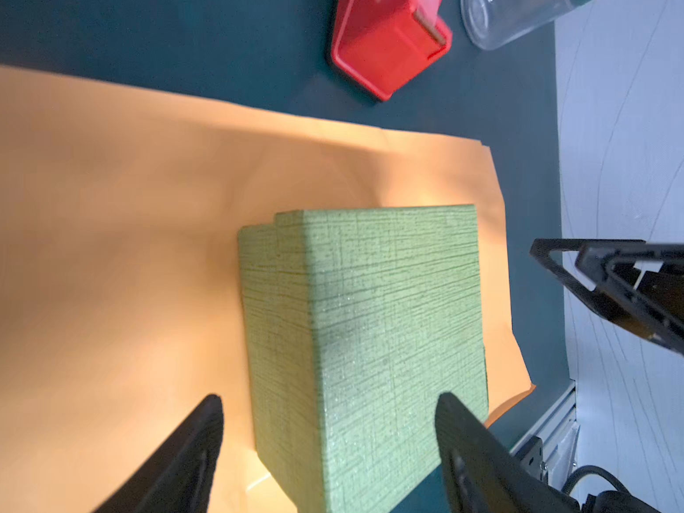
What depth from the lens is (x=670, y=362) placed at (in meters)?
0.47

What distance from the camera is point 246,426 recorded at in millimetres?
168

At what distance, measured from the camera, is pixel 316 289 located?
0.11 meters

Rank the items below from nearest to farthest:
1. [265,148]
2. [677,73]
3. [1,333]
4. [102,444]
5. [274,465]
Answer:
[1,333] < [102,444] < [274,465] < [265,148] < [677,73]

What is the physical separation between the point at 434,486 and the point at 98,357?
1.002 feet

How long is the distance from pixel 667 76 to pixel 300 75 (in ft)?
1.93

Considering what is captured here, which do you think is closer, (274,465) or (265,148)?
(274,465)

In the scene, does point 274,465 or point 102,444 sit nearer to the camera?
point 102,444

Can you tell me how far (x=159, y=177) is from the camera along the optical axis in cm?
13.7

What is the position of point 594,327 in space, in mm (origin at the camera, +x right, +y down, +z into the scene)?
(433, 114, 532)

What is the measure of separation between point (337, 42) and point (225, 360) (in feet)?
0.65

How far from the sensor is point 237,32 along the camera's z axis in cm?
16.0

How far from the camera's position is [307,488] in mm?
126

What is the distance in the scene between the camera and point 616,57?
0.48 metres

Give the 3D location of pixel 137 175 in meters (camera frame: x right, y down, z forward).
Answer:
(-0.096, -0.035, 0.132)

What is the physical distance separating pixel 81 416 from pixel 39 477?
0.073ft

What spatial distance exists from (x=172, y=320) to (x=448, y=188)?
261 millimetres

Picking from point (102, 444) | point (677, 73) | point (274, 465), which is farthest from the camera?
point (677, 73)

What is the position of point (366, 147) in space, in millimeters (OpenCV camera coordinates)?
(18, -78, 223)

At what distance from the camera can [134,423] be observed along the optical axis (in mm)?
134

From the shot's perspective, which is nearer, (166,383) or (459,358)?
(166,383)

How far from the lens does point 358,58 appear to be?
0.636 ft

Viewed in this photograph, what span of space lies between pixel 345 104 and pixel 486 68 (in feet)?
0.80
